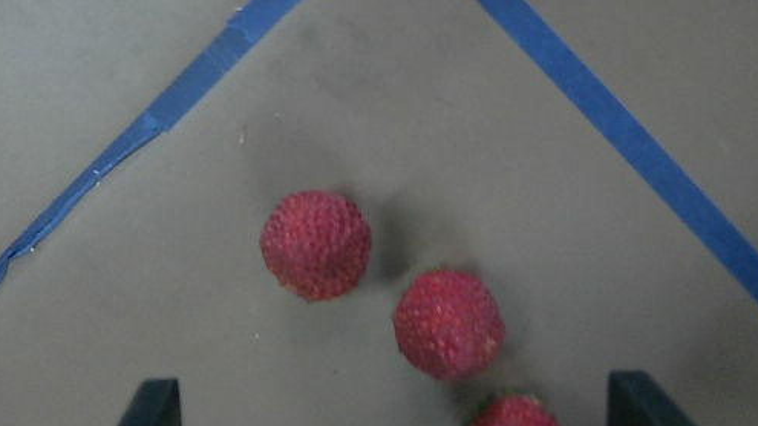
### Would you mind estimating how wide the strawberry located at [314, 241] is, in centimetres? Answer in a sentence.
The strawberry located at [314, 241] is roughly 3.1 centimetres across.

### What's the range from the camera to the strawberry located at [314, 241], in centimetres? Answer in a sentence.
The depth of the strawberry located at [314, 241] is 19.2 centimetres.

